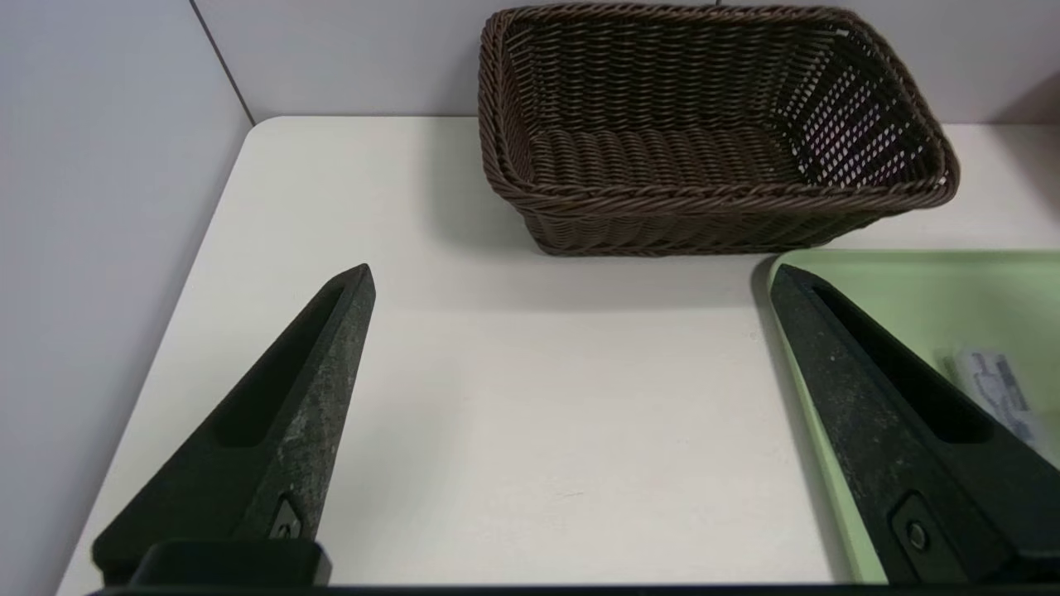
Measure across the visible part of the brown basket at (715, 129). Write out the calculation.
Actual size ≈ 29.8 cm
Opposite edges: (479, 128), (941, 132)
Size in the image = √((941 − 479)² + (132 − 128)²) = 462 px
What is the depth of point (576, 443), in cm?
32.9
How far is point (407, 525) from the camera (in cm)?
30.2
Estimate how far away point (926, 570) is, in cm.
7.3
